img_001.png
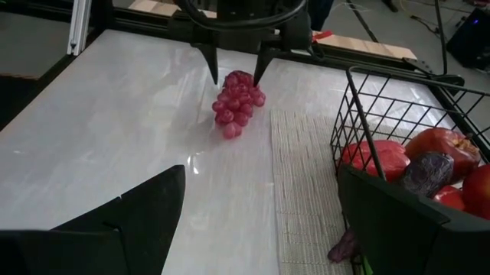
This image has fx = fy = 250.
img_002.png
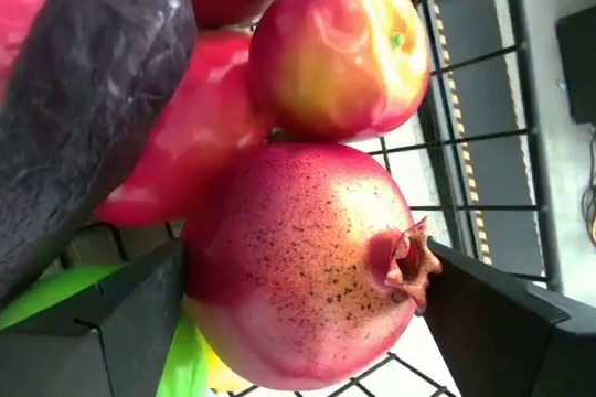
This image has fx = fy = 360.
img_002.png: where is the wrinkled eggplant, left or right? left
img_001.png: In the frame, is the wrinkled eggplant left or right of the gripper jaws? right
